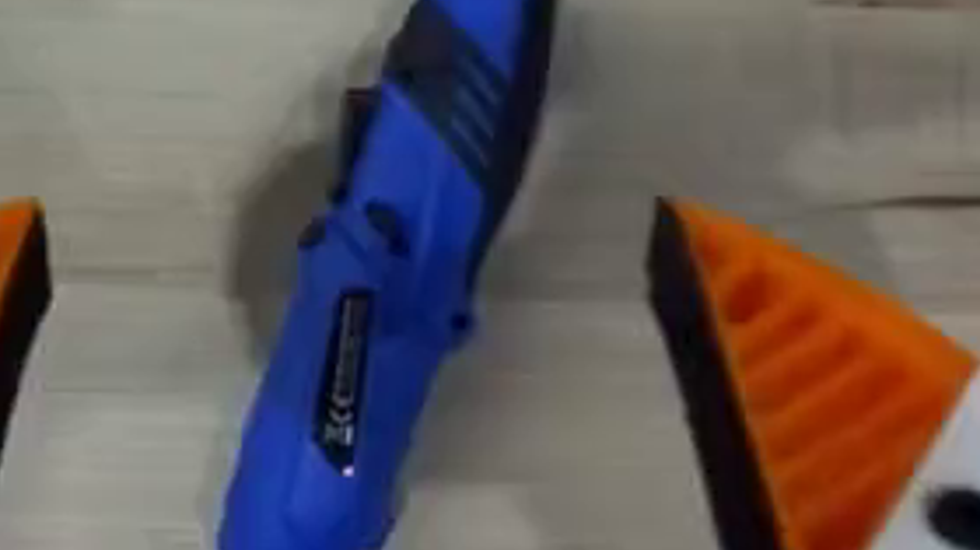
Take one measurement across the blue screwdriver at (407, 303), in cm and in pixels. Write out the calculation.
Actual size ≈ 5.2 cm
Opposite edges: (299, 265), (467, 324)
Apparent size = √((467 − 299)² + (324 − 265)²) = 178 px
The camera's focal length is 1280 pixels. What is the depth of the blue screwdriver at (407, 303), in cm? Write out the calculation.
Distance = focal length × actual size ÷ apparent size = 1280 × 5.2 ÷ 178 = 37.4 cm
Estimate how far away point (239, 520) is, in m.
0.36
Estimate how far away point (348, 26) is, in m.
0.40
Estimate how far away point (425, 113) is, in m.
0.36
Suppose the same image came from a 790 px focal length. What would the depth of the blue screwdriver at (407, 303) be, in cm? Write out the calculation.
Distance = focal length × actual size ÷ apparent size = 790 × 5.2 ÷ 178 = 23.1 cm
